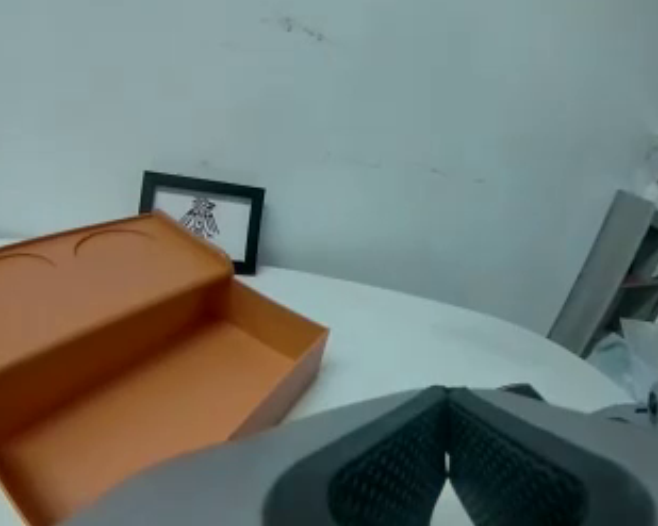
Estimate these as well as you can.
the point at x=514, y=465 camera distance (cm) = 6.2
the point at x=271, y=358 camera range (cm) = 32.0
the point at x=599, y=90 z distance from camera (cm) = 49.3
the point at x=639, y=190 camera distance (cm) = 71.8
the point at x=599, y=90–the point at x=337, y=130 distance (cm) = 62.5
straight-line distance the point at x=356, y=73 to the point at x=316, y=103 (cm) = 7.0
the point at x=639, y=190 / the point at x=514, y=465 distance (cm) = 120.2
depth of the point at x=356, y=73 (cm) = 40.0
